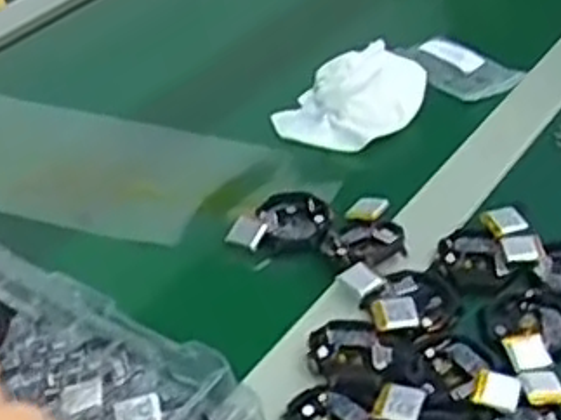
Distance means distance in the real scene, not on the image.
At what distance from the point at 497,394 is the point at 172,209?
0.869 feet

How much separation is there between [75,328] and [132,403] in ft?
0.194

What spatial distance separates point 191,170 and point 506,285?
0.792 feet

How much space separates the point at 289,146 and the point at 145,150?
105mm

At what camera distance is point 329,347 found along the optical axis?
52.5cm

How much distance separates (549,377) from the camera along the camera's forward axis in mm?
505

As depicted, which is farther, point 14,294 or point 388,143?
point 388,143

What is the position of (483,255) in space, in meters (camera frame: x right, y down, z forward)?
(0.123, 0.028, 0.587)

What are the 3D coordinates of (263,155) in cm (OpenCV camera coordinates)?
(-1.3, -4.0, 70.3)

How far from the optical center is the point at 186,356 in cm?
46.7

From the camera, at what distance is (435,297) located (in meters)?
0.558

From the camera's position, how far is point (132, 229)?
0.627 metres

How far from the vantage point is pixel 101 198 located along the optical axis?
65.4cm

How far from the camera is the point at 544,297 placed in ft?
1.814

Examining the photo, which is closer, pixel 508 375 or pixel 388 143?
pixel 508 375

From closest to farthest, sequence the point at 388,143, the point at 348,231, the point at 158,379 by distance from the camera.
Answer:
the point at 158,379, the point at 348,231, the point at 388,143

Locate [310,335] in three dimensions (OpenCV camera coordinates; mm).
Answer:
(16, 68, 527)

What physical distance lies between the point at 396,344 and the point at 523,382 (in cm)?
7.0

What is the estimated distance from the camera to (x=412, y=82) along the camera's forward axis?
2.327 feet

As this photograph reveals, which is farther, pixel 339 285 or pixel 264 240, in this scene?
pixel 264 240

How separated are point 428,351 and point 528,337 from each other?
0.054 m

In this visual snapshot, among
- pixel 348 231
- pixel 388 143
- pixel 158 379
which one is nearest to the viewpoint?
pixel 158 379

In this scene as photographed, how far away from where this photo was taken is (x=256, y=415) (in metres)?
0.467
